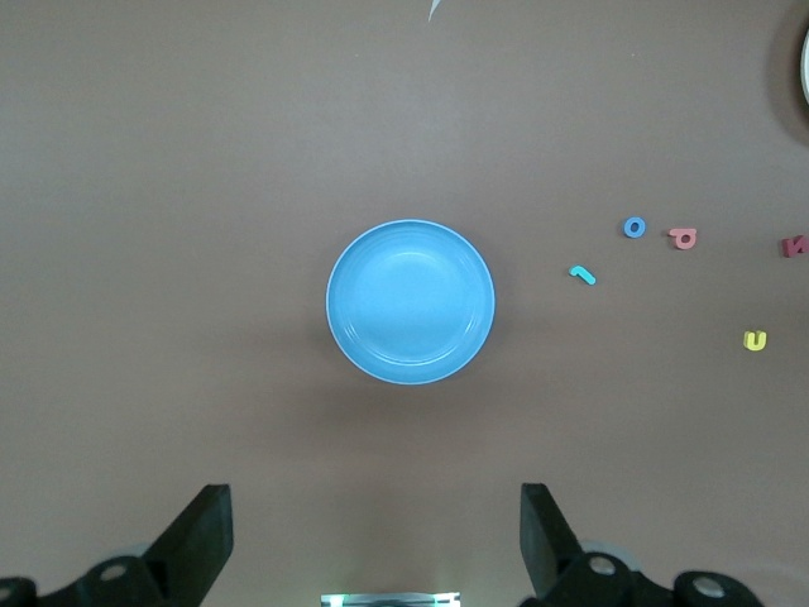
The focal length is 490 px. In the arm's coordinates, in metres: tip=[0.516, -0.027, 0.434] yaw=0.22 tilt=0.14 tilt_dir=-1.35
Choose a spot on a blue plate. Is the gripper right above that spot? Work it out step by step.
Blue plate: at (411, 290)
Going straight down, the gripper lands at: (399, 278)
Offset right in the picture: about 0.013 m
Offset up in the picture: about -0.015 m
Picture right, in the arm's axes = (cos(yaw), sin(yaw)) = (cos(0.22), sin(0.22)) = (0.976, 0.218)
Picture up, in the arm's axes = (-sin(yaw), cos(yaw)) = (-0.218, 0.976)
Move = offset right * picture right + offset up * picture up = 0.013 * (0.976, 0.218) + (-0.015) * (-0.218, 0.976) = (0.016, -0.012) m
New position = tip + move = (0.516, -0.027) + (0.016, -0.012) = (0.532, -0.039) m
Distance to move = sqrt(0.016^2 + (-0.012)^2) = 0.02000 m
Lined up (within 0.02 m)? 0.02000 >= 0.02, so no
